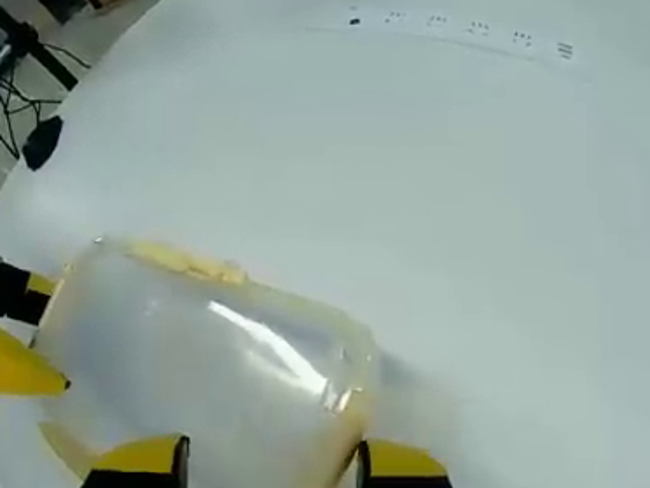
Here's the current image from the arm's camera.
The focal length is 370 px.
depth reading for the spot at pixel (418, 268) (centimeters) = 20.3
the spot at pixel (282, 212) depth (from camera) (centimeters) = 24.4
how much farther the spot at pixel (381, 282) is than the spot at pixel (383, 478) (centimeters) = 12.4
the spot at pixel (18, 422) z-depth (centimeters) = 22.0
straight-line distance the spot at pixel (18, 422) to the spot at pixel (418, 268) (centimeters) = 36.2
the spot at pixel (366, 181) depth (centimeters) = 23.8
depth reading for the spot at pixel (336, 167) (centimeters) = 24.9
